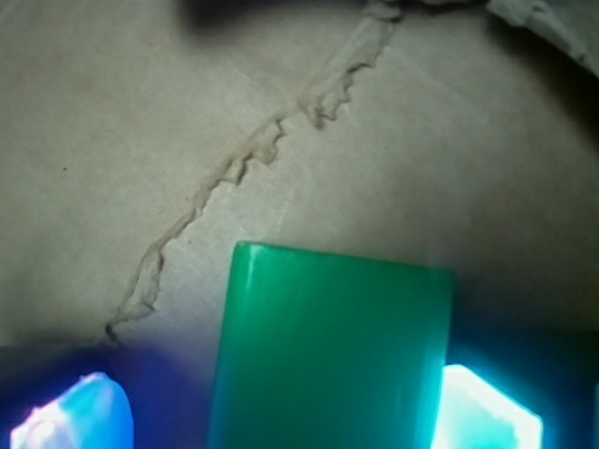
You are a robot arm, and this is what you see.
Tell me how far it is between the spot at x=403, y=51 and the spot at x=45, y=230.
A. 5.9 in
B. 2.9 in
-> B.
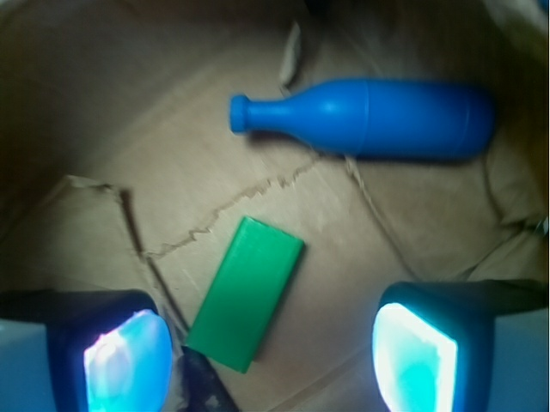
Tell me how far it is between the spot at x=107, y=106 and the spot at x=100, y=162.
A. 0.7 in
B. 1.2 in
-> B.
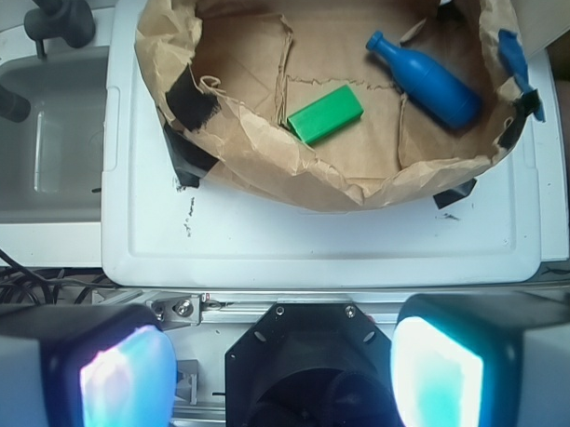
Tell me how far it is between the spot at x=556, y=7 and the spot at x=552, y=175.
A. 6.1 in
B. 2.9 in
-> A.
